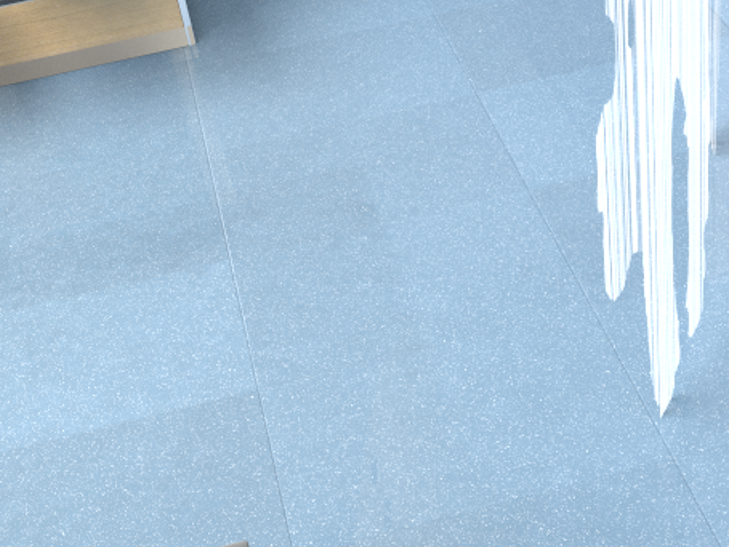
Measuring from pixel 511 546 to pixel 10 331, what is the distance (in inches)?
53.5

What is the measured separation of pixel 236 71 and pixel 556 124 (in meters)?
1.00

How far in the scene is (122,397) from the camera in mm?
3048

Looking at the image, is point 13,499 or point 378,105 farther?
point 378,105

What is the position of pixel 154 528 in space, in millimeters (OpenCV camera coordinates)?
(-400, 488, 2721)

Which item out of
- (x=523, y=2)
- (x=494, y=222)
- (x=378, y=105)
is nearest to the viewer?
(x=494, y=222)

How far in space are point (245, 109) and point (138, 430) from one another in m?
1.26

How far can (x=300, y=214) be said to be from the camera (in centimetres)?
350

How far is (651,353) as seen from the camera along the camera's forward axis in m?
2.60

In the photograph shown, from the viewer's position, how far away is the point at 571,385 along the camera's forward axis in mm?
2862

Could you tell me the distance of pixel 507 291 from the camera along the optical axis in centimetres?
314

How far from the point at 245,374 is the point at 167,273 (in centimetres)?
45

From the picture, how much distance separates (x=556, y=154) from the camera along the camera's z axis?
11.6 ft

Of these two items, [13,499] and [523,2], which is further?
[523,2]

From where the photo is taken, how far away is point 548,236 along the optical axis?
328cm

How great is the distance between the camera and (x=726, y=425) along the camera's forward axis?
2706 mm

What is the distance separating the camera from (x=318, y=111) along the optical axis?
3.88 metres

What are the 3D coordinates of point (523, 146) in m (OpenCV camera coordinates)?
(0.40, -0.32, 3.60)

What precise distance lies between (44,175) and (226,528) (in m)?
1.47

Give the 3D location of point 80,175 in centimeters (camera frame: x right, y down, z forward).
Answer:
(-74, -25, 379)

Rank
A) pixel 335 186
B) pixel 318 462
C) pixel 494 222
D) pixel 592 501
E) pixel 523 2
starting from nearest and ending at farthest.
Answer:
pixel 592 501 → pixel 318 462 → pixel 494 222 → pixel 335 186 → pixel 523 2

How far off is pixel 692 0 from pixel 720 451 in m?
0.85

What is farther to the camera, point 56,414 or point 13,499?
point 56,414
